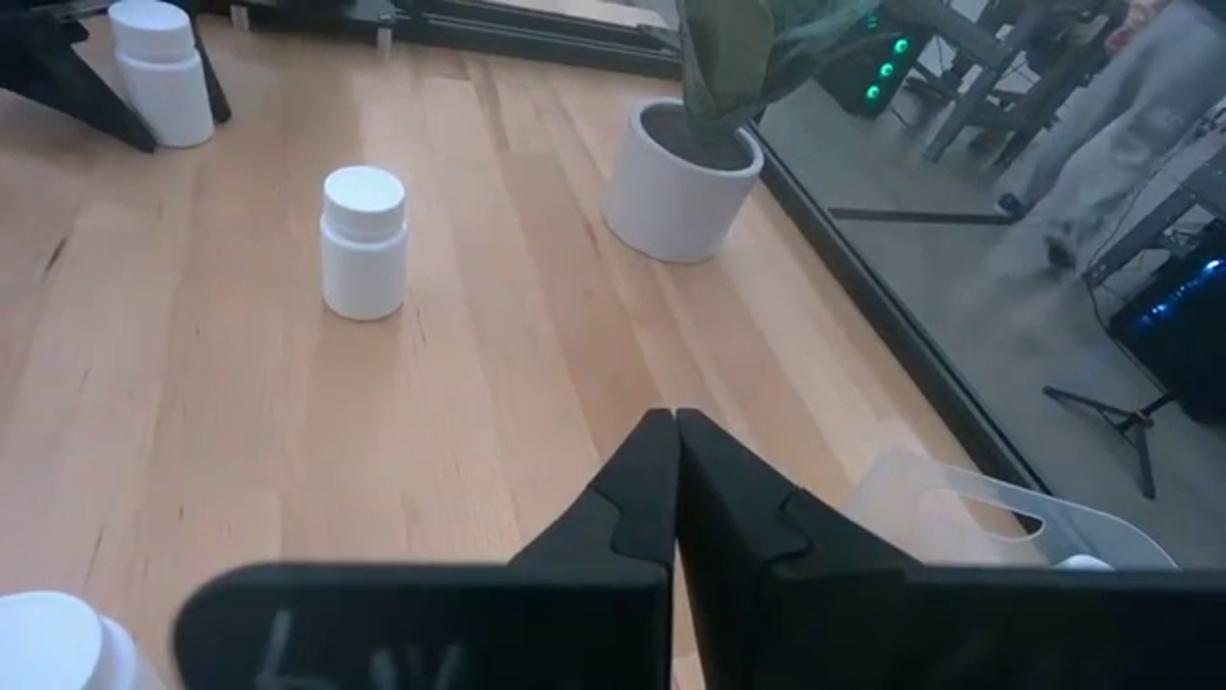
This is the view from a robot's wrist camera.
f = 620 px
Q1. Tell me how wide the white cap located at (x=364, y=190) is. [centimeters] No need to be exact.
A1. About 3 cm

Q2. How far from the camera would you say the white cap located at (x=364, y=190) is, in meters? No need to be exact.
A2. About 0.28 m

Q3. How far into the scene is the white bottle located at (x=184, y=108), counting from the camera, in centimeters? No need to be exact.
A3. About 36 cm

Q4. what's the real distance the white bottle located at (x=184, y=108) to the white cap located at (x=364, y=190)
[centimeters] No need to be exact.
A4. About 17 cm

